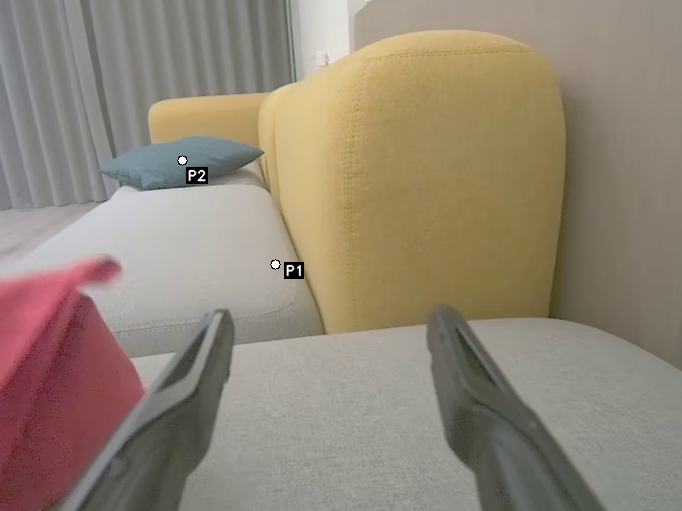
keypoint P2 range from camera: 67.0 inches
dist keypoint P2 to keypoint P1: 40.9 inches
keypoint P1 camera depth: 32.6 inches
